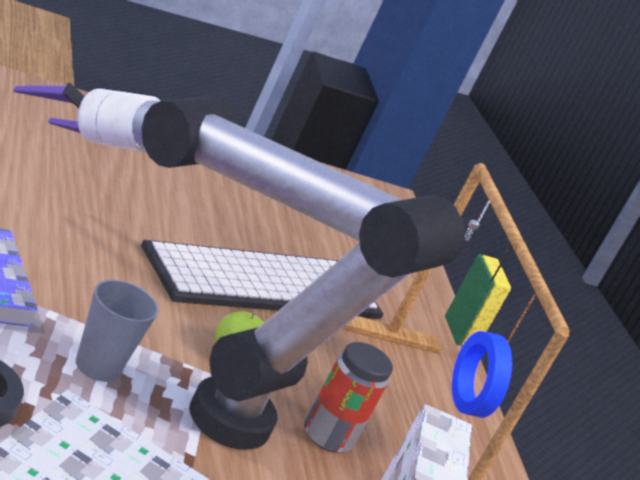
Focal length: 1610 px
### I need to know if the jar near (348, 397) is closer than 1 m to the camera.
No

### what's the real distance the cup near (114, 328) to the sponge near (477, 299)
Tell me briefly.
About 0.51 m apart.

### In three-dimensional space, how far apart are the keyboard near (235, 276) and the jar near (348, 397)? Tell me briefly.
I get 0.35 m.

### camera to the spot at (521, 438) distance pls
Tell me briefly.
Roughly 4.11 m.

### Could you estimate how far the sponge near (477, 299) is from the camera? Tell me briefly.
It's about 2.16 m away.

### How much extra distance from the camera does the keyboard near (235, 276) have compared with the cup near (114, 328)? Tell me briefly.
About 0.37 m.

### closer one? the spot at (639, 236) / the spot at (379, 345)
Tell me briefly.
Going with the spot at (379, 345).

